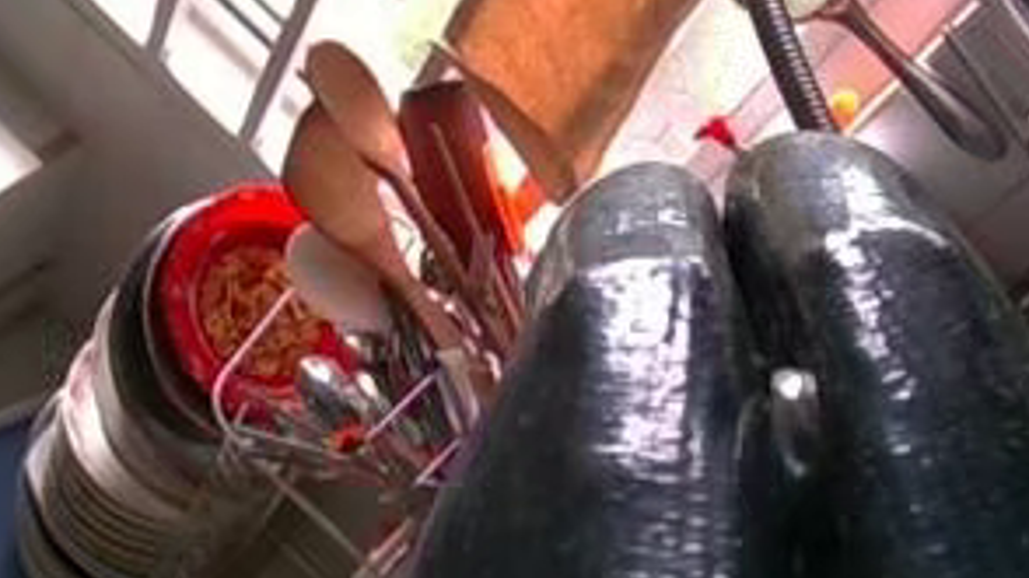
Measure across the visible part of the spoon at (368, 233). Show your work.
Physical span ≈ 15.8 cm
Edge pixels: (294, 135), (454, 348)
Span in the image = √((454 - 294)² + (348 - 135)²) = 266 px
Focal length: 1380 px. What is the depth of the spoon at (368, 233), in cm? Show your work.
Distance from the camera = focal length · physical span / span in the image = 1380 · 15.8 / 266 = 82.0 cm
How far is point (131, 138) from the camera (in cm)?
104.5
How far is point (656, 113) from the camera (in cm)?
78.4
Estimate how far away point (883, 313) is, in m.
0.068
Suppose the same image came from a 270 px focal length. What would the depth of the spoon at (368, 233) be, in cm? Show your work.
Distance from the camera = focal length · physical span / span in the image = 270 · 15.8 / 266 = 16.0 cm
